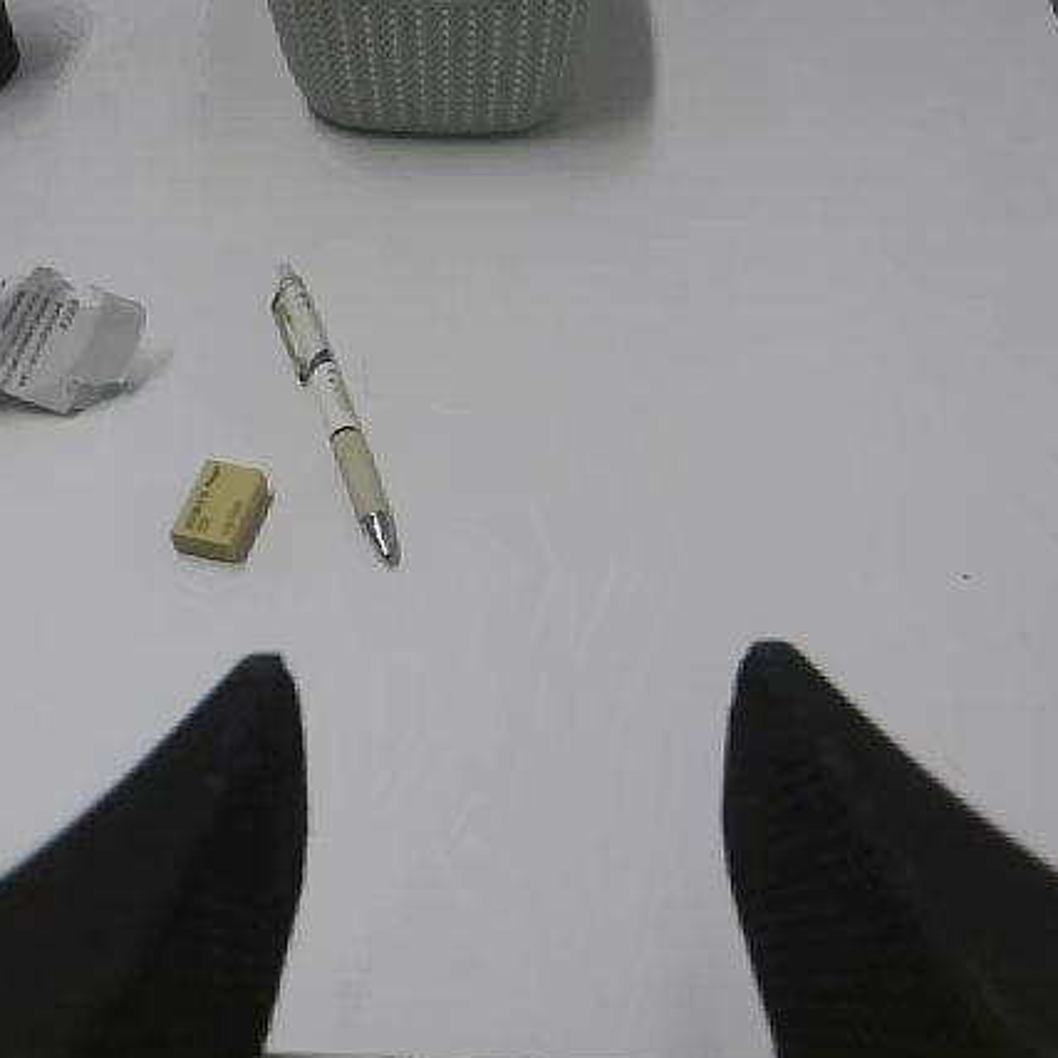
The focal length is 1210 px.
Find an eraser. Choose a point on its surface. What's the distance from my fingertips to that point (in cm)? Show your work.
Where the fingertips would meet: pixel (522, 742), depth ≈ 12.1 cm
Eraser: pixel (224, 509), depth ≈ 40.1 cm
Forward = object depth − fingertip depth = 40.1 − 12.1 = 28.0 cm
Right of the fingertips ≈ -10.1 cm
Down from the fingertips ≈ -1.8 cm
Distance = √(forward² + right² + down²) = √(28.0² + (-10.1)² + (-1.8)²) = 29.8 cm
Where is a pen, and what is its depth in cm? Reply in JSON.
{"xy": [296, 315], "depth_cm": 46.2}
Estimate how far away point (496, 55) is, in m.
0.503
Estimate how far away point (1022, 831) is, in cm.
35.8
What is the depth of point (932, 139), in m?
0.561
